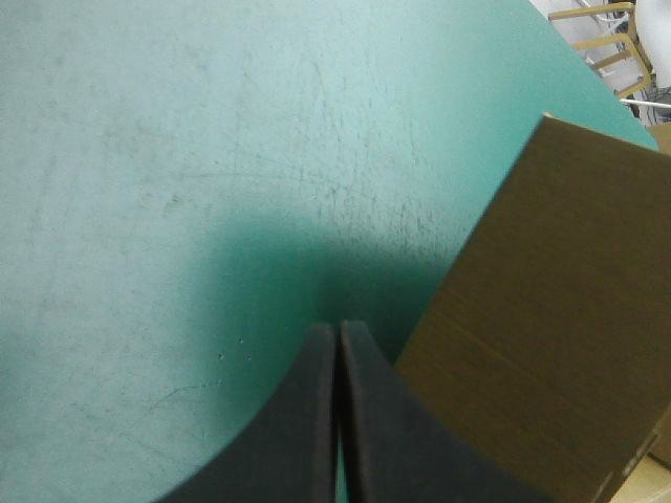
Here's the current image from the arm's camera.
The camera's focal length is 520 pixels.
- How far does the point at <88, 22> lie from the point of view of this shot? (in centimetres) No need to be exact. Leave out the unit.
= 25
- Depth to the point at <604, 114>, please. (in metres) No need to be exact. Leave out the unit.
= 0.76
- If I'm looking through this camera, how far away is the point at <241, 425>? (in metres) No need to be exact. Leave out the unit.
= 0.26
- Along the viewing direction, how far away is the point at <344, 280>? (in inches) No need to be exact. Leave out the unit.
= 13
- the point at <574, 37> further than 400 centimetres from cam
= No.
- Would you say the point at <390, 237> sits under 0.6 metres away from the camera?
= Yes.
